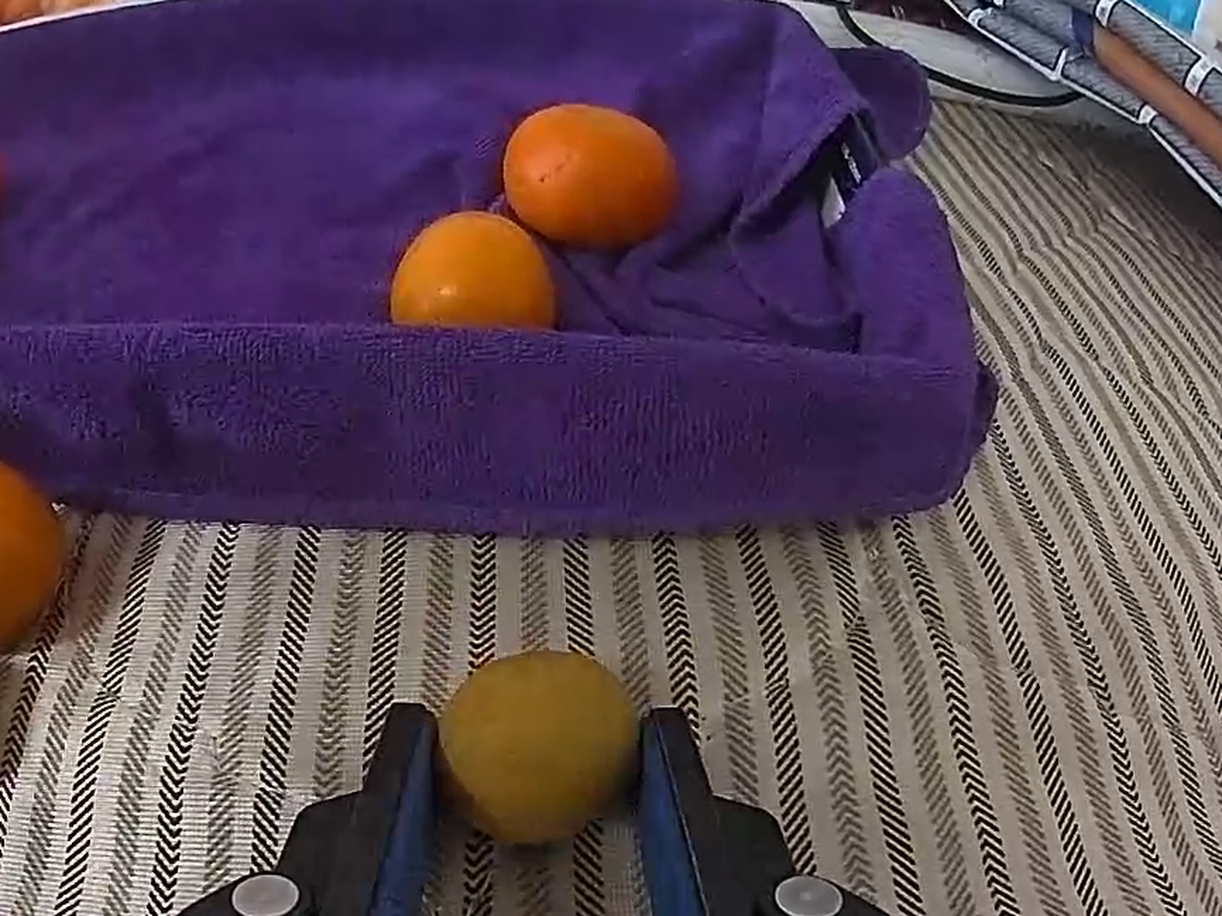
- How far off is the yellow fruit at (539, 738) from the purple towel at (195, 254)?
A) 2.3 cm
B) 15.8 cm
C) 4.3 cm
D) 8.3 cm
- B
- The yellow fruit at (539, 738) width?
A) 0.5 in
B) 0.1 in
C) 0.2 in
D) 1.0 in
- D
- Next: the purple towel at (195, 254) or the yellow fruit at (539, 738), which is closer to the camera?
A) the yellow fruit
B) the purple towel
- A
